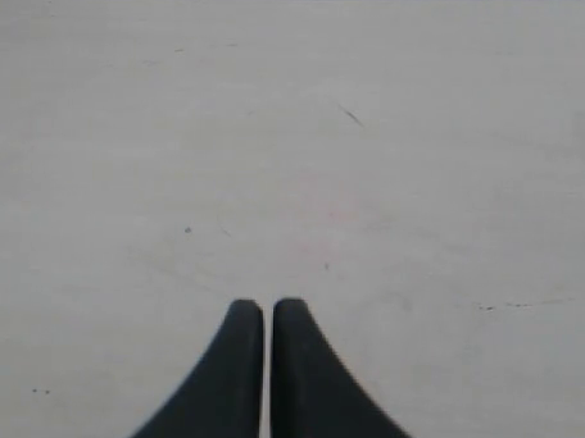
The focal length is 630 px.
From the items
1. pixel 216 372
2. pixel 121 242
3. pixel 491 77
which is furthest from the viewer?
pixel 491 77

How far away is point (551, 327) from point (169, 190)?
0.772ft

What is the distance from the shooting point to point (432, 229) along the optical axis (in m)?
0.372

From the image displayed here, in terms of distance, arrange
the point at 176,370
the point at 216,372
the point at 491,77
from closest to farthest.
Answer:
the point at 216,372
the point at 176,370
the point at 491,77

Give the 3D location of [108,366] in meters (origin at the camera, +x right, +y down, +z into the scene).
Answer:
(-0.089, 0.071, 0.309)

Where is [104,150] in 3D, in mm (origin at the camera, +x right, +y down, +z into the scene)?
(-134, -49, 447)

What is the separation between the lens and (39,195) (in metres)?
0.411

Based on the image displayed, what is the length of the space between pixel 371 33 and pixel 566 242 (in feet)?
0.951

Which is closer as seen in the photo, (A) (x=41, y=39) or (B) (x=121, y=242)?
(B) (x=121, y=242)

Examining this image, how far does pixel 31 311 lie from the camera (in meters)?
0.337

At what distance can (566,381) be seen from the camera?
296 millimetres

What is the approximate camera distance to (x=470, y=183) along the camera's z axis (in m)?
0.403

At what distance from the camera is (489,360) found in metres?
0.305

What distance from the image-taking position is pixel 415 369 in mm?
303

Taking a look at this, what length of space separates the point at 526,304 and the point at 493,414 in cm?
6.9

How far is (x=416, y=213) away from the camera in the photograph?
384 mm

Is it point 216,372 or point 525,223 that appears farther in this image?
point 525,223

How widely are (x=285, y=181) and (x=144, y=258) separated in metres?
0.105

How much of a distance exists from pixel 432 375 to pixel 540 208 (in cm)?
14.2

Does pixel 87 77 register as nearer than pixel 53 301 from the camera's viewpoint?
No

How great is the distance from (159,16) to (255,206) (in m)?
0.323

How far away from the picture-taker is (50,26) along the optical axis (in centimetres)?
61.6

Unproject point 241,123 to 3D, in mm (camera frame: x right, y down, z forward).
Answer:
(-38, -71, 465)
